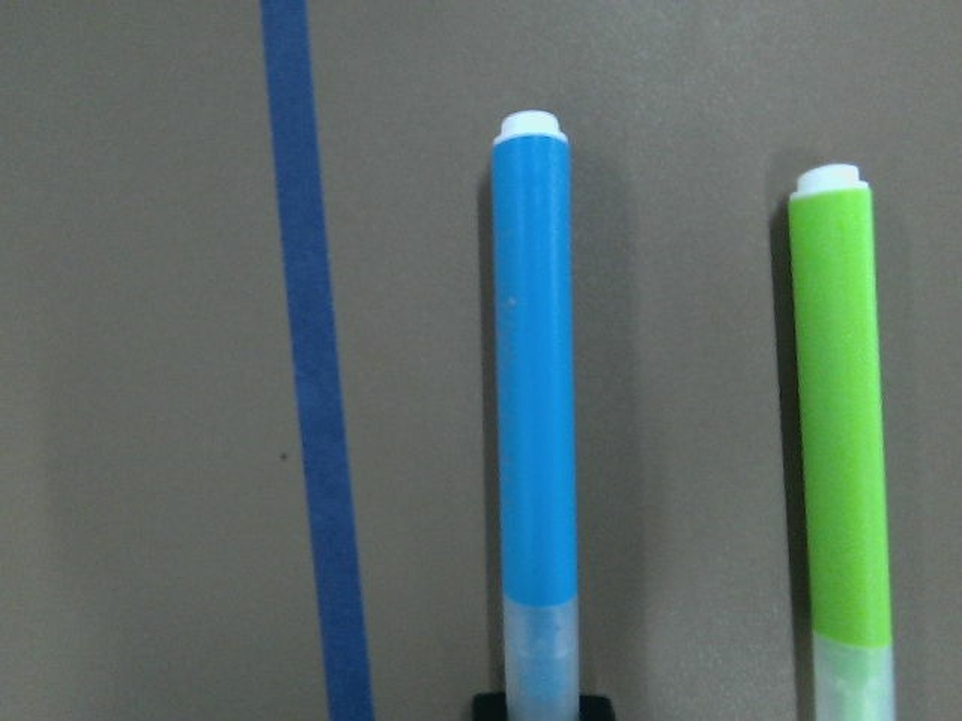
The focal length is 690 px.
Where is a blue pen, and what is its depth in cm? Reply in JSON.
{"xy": [529, 156], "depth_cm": 13.7}
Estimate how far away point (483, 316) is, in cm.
15.1
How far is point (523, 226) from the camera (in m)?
0.14
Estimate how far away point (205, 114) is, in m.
0.15
